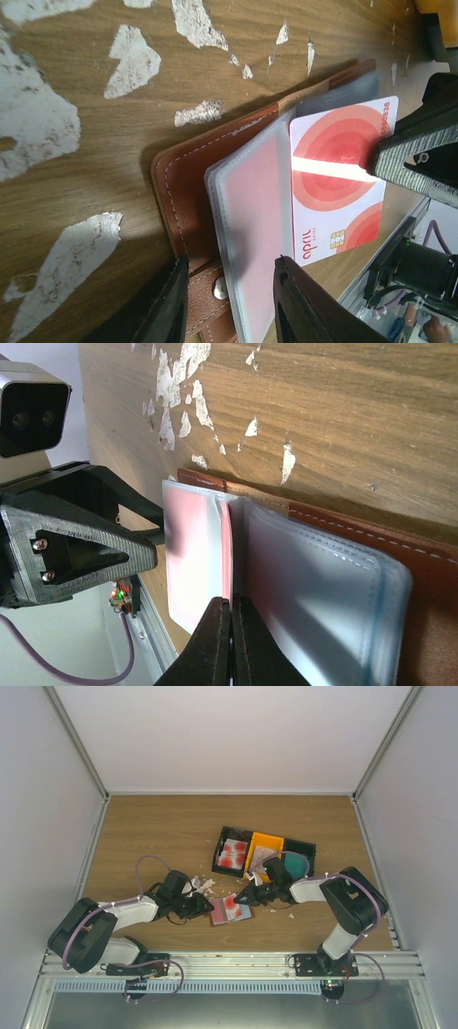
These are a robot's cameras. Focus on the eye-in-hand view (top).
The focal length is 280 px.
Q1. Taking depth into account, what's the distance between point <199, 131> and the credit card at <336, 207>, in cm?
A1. Around 9.2 cm.

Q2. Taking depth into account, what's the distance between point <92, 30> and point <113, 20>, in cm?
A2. Around 0.5 cm.

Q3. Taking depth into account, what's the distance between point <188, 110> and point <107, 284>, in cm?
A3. Around 5.6 cm.

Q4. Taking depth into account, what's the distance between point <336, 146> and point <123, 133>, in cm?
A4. Around 9.5 cm.

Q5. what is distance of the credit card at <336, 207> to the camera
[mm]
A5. Estimated at 147 mm.

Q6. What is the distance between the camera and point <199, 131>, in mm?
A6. That's 92 mm.

